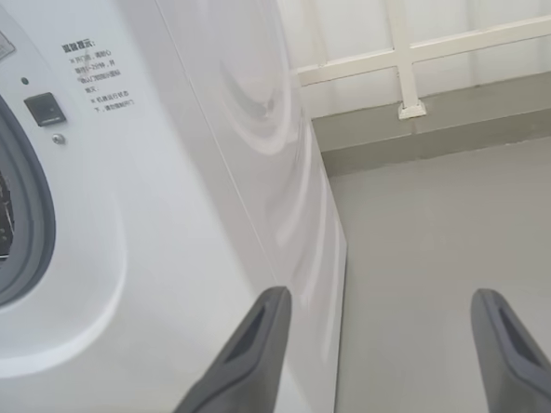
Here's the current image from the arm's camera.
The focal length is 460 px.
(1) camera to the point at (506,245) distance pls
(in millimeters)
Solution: 778 millimeters
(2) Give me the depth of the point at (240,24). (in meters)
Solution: 0.539 meters
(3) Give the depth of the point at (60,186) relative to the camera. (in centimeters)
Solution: 42.2 centimeters
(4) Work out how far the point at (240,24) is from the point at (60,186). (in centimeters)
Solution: 25.8 centimeters
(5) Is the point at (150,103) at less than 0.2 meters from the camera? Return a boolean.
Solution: false
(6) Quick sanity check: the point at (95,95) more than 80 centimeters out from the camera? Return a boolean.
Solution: false
